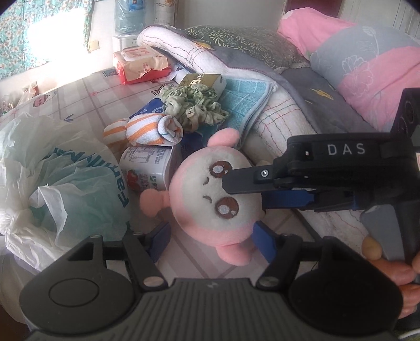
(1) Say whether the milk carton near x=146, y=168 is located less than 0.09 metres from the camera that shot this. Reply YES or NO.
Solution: NO
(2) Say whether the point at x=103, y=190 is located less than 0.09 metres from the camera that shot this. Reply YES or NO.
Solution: NO
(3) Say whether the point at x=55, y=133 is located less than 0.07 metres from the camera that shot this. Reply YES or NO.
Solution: NO
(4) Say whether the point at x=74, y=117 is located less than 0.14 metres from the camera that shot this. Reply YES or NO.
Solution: NO
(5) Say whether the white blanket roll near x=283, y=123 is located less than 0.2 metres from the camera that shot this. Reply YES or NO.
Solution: NO
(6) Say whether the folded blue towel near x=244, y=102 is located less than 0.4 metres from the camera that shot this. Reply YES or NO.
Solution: YES
